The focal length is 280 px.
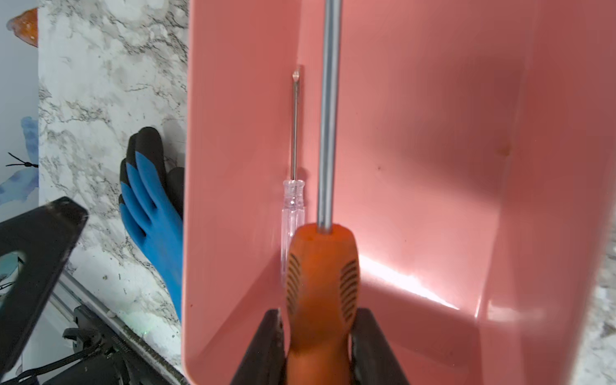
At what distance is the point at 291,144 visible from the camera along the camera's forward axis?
0.643ft

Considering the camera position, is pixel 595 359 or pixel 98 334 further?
pixel 98 334

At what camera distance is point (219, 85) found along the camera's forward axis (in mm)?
132

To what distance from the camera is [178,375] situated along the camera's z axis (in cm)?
30.7

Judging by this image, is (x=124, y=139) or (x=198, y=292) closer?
(x=198, y=292)

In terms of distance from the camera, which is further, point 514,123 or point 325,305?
point 514,123

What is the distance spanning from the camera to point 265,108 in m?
0.17

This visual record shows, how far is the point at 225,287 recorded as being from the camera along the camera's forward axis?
0.556ft

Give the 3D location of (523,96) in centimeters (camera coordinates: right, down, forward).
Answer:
(10.7, -4.5, 13.4)

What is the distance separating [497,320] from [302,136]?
0.15m

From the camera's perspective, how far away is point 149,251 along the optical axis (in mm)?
259

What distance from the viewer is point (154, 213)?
23.8 centimetres

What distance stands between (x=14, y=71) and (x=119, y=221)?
30.4cm

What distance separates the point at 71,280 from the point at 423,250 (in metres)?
0.45

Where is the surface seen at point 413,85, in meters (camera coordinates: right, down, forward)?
(0.060, -0.057, 0.155)

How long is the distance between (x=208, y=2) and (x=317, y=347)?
13.2 centimetres

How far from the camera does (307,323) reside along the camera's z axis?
0.07m

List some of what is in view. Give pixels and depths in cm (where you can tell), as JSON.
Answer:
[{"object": "pink storage box", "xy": [448, 95], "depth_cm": 14.8}, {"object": "orange-handled screwdriver", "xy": [319, 268]}]
